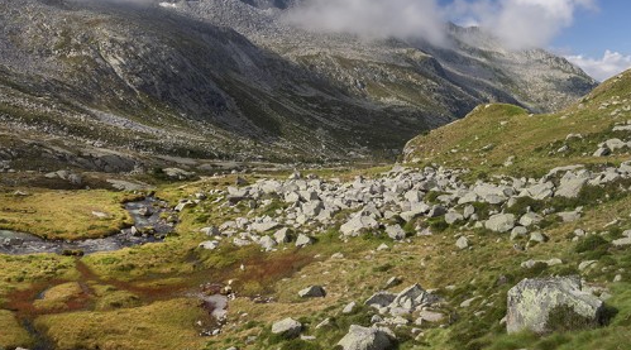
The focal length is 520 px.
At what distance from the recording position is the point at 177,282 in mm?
52109

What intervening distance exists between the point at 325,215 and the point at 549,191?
2161 centimetres

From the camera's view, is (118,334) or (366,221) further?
(366,221)

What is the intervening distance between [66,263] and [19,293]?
36.6ft

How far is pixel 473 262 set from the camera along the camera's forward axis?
3466 cm

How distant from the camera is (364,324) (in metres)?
28.3

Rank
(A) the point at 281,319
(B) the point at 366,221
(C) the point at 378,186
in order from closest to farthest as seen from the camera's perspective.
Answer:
1. (A) the point at 281,319
2. (B) the point at 366,221
3. (C) the point at 378,186

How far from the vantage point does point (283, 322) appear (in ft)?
104

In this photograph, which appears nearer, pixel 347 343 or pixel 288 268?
pixel 347 343

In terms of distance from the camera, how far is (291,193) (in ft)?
227

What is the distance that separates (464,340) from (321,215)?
34241 millimetres

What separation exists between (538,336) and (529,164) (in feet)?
131

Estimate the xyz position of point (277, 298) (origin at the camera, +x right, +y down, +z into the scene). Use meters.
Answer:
(-3.41, 9.73, 41.95)

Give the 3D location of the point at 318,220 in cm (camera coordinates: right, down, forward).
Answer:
(-31, 471, 5619)

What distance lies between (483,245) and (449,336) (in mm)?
15207

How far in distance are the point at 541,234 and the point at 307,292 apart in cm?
1564

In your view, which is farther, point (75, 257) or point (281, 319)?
point (75, 257)

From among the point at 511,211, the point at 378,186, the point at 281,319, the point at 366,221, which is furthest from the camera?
the point at 378,186

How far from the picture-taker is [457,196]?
48.9 m

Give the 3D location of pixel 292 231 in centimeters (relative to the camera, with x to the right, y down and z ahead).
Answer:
(-293, 593, 5577)

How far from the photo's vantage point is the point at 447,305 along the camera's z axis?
28566 millimetres

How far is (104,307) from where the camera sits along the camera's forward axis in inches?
1794

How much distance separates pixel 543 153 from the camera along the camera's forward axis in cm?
5966
